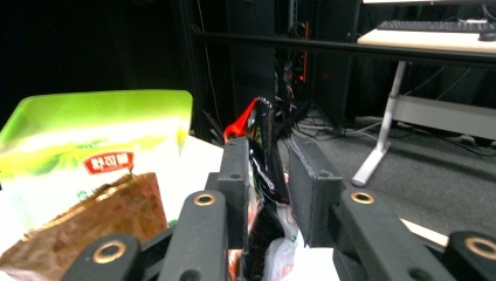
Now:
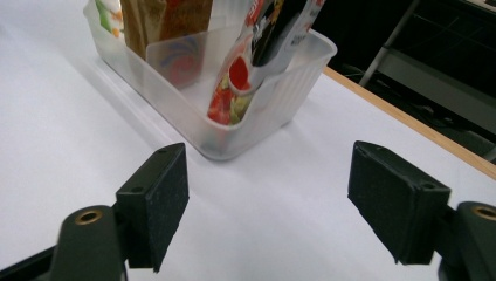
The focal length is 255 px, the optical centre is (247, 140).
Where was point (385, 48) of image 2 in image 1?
[392, 98]
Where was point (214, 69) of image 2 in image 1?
out of view
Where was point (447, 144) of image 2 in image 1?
out of view
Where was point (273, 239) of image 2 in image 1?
out of view
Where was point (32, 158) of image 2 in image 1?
out of view
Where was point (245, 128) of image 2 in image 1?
out of view
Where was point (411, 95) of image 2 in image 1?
[440, 129]
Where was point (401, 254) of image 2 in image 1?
on the gripper
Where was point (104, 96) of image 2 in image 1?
out of view
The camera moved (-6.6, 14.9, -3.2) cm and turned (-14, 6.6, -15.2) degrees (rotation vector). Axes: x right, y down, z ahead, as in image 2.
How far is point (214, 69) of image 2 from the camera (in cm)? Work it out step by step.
In image 1: out of view, so can't triangulate
Depth ≈ 30.6 cm
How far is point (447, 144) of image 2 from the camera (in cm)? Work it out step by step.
In image 1: out of view, so can't triangulate
Depth ≈ 37.5 cm
